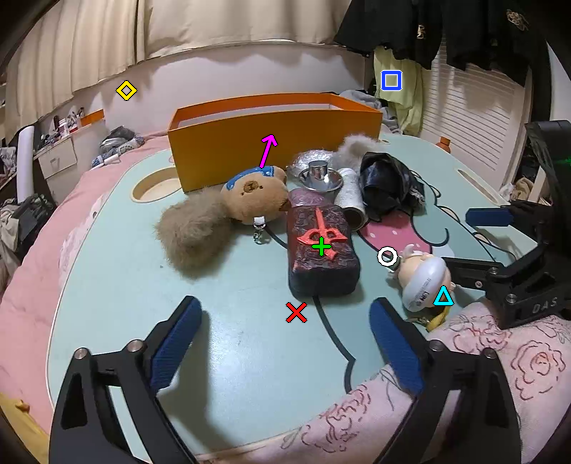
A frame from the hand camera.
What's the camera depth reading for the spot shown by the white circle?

Roughly 0.146 meters from the viewpoint.

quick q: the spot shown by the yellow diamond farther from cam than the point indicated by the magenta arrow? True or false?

true

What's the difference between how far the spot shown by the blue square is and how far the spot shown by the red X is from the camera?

My estimate is 0.679 meters.

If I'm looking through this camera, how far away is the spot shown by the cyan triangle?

That's 0.095 meters.

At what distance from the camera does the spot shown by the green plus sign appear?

I'd say 0.116 meters.

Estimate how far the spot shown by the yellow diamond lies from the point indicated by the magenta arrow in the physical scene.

roughly 1.527 meters

